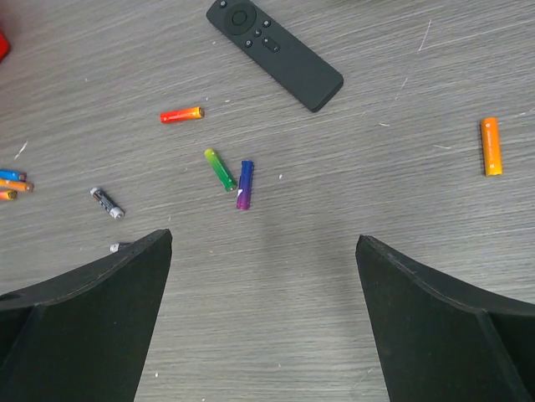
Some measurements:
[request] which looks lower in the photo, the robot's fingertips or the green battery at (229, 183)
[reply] The robot's fingertips.
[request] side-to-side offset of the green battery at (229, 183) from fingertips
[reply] 0.032 m to the left.
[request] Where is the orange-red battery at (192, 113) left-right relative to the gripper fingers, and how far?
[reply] 0.069 m to the left.
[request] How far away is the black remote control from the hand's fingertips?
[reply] 0.188 m.
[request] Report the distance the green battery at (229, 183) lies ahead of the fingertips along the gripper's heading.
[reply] 0.114 m.
